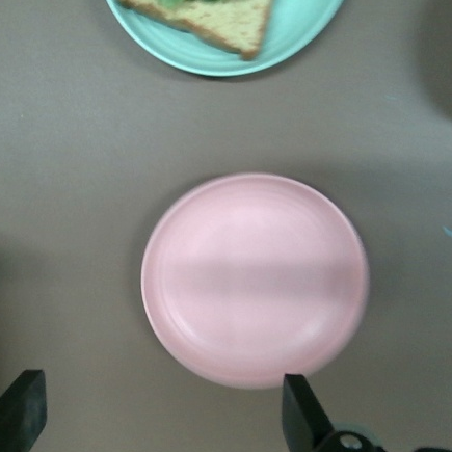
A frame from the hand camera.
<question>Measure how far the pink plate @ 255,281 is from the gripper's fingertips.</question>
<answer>228 mm</answer>
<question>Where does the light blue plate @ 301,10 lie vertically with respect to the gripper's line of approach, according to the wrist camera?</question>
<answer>up: 231 mm</answer>
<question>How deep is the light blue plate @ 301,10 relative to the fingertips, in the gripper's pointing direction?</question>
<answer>171 mm</answer>
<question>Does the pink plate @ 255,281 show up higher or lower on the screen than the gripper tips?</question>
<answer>higher</answer>
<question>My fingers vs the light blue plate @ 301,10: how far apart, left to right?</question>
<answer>right: 98 mm</answer>
